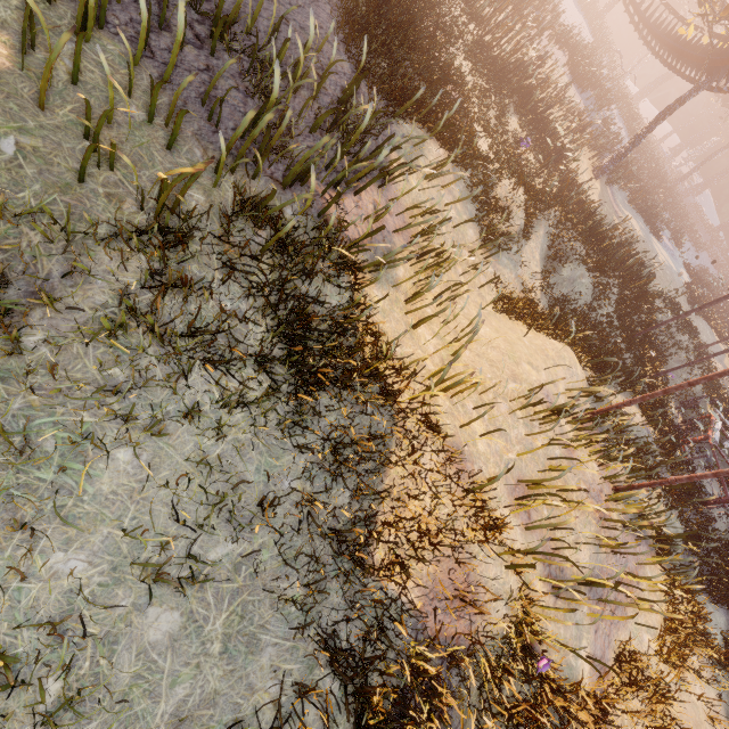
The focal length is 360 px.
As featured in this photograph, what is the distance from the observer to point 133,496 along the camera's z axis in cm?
344

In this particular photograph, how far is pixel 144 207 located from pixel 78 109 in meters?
1.31

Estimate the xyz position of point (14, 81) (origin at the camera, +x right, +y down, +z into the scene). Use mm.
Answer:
(-3590, -2901, 3736)

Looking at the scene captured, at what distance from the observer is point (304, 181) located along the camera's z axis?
5.93m

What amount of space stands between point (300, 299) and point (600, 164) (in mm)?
28223

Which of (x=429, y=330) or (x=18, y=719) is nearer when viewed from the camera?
(x=18, y=719)

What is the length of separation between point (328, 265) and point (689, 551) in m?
15.8

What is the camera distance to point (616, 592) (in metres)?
8.62

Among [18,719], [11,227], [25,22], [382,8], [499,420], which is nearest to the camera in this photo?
[18,719]

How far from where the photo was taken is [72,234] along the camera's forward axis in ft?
11.9

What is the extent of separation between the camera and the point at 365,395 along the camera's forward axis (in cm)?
602

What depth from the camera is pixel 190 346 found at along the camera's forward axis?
4039 mm

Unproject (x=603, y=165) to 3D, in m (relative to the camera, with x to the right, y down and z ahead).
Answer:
(15.76, -13.13, 24.08)

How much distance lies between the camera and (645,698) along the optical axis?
24.9 ft

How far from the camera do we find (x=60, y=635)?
2.80 meters

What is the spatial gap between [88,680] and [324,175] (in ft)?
23.2

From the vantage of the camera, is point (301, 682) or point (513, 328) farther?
point (513, 328)

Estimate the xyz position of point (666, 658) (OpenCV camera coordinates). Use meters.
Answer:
(7.09, 6.90, 8.55)

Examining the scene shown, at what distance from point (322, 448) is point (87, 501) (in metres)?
2.83

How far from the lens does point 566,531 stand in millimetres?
8094

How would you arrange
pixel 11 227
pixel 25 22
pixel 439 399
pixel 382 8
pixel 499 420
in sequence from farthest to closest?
1. pixel 382 8
2. pixel 499 420
3. pixel 439 399
4. pixel 25 22
5. pixel 11 227

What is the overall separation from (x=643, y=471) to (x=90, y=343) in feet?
47.2

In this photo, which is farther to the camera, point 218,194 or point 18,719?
point 218,194
